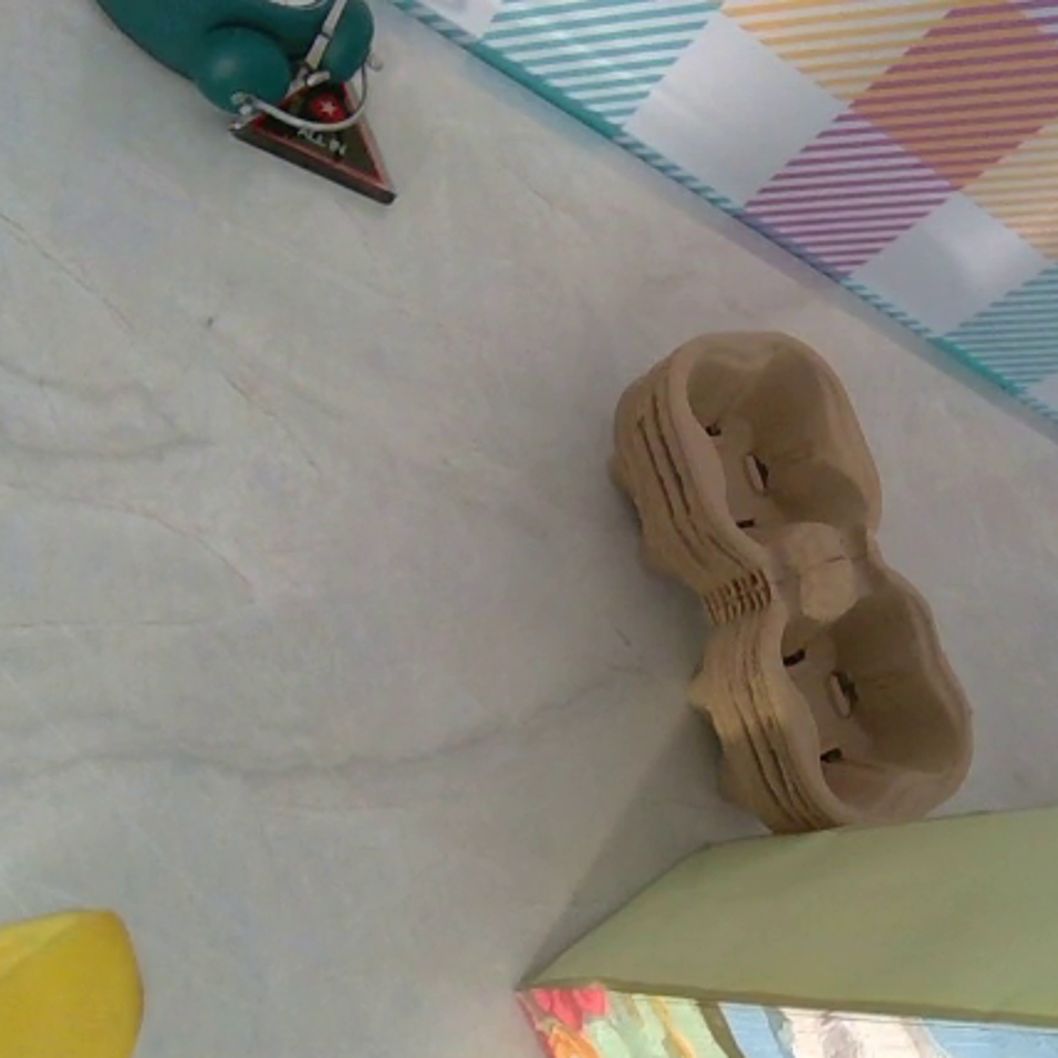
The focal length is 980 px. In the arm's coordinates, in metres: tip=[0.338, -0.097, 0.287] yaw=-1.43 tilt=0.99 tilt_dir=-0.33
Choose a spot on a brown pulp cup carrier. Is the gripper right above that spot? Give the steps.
Brown pulp cup carrier: at (865, 687)
Going straight down, the gripper lands at: (133, 985)
Gap right in the picture ≈ 0.271 m
Gap up in the picture ≈ 0.124 m
Picture right, in the arm's axes = (cos(yaw), sin(yaw)) = (cos(-1.43), sin(-1.43)) = (0.140, -0.990)
Picture up, in the arm's axes = (-sin(yaw), cos(yaw)) = (0.990, 0.140)
Move = gap right × picture right + gap up × picture up = 0.271 × (0.140, -0.990) + 0.124 × (0.990, 0.140) = (0.161, -0.251) m
New position = tip + move = (0.338, -0.097) + (0.161, -0.251) = (0.499, -0.348) m
Length of the move = √(0.161² + (-0.251)²) = 0.298 m
Lined up (within 0.02 m)? 0.298 ≥ 0.02, so no
